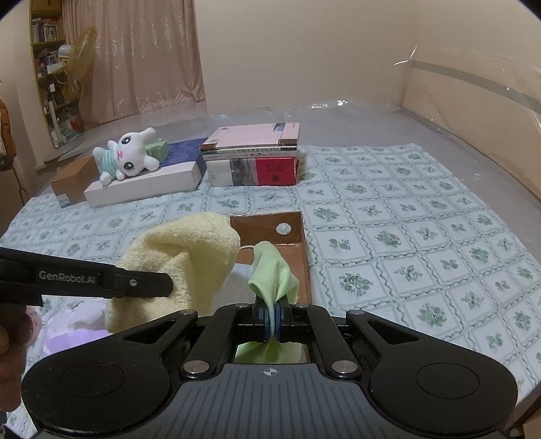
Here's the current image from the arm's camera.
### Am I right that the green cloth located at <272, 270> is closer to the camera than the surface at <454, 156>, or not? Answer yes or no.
yes

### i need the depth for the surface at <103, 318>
about 24.3 cm

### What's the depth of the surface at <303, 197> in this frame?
about 54.5 cm

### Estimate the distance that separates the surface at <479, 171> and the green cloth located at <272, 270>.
about 93.0 cm

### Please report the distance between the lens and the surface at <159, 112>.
about 166.9 cm

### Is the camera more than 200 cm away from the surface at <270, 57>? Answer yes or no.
no

